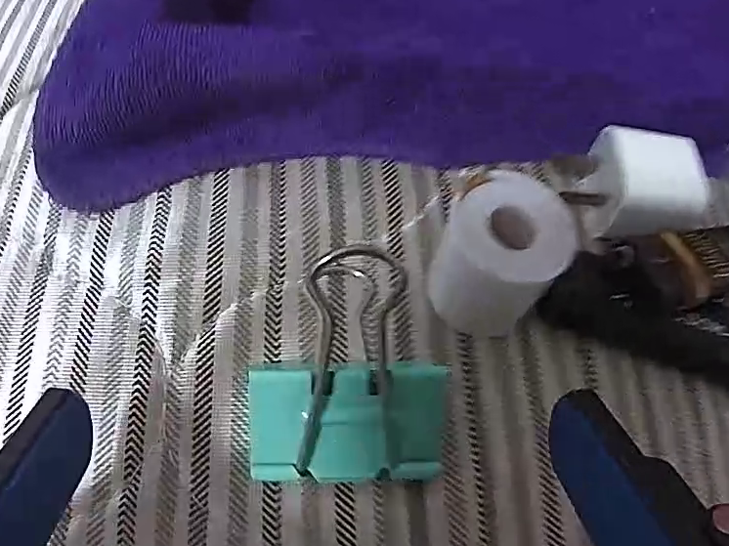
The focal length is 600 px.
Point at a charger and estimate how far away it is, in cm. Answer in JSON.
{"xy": [649, 181], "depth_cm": 14.4}
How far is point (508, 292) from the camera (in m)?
0.13
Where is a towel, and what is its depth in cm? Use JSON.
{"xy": [480, 1], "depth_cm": 21.5}
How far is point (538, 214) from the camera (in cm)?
13.0
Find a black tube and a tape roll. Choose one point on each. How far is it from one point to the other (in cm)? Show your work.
Black tube: at (665, 314), depth: about 13.3 cm
Tape roll: at (503, 255), depth: about 12.4 cm
Offset across the image: about 5.1 cm
Depth offset = 13.3 - 12.4 = 0.9 cm
Total distance = sqrt(offset across the image^2 + depth offset^2) = sqrt(5.1^2 + 0.9^2) = 5.2 cm
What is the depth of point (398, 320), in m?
0.14
